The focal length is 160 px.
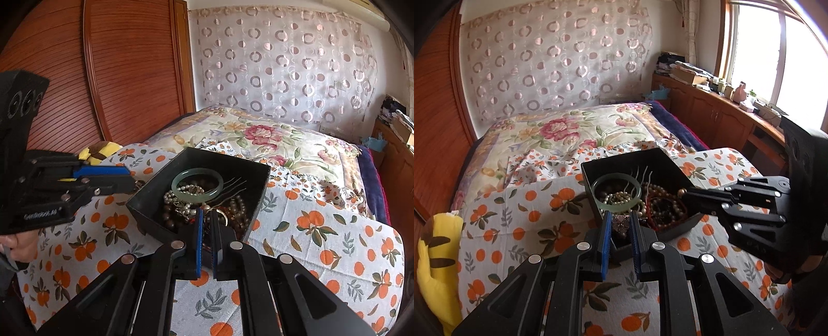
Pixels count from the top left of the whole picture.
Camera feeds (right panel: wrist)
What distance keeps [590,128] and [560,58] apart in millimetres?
1205

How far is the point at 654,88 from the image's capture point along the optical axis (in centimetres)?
192.8

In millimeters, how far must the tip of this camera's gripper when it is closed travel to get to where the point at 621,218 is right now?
56

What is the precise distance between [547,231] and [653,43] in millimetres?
2307

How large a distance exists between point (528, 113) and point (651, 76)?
5.598ft

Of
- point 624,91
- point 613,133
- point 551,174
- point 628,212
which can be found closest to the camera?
point 628,212

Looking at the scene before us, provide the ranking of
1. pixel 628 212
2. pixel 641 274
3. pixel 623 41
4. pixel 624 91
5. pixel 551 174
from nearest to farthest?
pixel 641 274 → pixel 628 212 → pixel 551 174 → pixel 623 41 → pixel 624 91

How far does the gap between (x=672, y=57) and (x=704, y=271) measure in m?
2.213

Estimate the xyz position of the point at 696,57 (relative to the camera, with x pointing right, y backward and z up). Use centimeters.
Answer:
(97.3, -145.2, 152.1)

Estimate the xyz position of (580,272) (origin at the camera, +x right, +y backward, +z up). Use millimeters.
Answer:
(-20, -65, -47)

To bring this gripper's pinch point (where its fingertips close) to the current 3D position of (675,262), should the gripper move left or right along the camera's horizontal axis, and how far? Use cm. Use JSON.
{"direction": "right", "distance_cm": 2.6}

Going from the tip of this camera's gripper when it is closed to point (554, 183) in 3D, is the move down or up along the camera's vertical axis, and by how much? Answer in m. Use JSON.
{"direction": "up", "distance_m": 0.022}

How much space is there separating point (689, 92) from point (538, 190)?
1734 millimetres

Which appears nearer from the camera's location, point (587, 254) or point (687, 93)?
point (587, 254)

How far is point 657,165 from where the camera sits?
0.252 m

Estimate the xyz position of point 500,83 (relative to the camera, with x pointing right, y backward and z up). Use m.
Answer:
(-1.393, -1.205, 1.076)

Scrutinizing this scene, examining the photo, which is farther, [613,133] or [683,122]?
[683,122]

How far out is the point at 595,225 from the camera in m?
0.210

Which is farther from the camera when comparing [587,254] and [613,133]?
[613,133]

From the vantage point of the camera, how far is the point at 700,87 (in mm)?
1320

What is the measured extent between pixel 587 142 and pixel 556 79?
1.297m

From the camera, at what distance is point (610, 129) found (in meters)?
0.959

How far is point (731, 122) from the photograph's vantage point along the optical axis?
1.082 m

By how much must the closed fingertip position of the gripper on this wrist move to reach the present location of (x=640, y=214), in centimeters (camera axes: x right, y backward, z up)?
(2.6, -6.6, -1.4)

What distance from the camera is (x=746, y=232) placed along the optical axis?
8.9 centimetres

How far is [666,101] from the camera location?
1707mm

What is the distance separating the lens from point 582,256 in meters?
0.072
